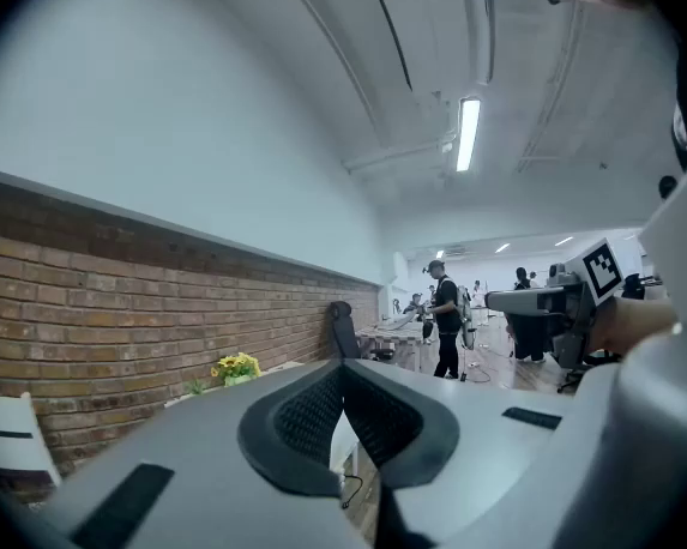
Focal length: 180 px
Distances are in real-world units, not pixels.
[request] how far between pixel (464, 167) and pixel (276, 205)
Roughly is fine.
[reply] 2.7 m
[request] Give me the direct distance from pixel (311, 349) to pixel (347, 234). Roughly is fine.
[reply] 1.2 m
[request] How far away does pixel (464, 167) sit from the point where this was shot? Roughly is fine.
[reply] 2.1 m
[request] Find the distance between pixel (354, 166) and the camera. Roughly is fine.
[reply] 2.1 m
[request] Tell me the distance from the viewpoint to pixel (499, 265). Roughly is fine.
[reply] 4.3 m
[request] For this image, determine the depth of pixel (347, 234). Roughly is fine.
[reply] 1.9 m
